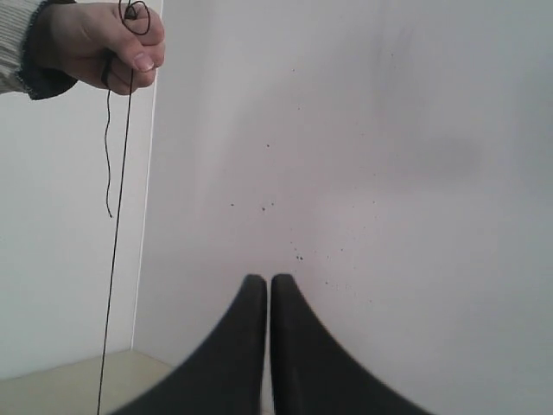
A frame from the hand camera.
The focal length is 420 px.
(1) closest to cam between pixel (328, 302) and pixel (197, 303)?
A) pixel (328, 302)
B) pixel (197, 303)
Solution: A) pixel (328, 302)
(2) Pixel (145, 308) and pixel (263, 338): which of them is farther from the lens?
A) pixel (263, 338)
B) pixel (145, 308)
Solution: B) pixel (145, 308)
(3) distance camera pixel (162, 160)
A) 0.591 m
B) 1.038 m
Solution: B) 1.038 m
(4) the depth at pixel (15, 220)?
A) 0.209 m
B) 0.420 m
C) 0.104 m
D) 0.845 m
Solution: D) 0.845 m
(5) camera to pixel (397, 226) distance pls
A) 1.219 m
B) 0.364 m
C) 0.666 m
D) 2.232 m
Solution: C) 0.666 m
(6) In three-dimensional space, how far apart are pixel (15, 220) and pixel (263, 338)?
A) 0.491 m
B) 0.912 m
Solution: B) 0.912 m
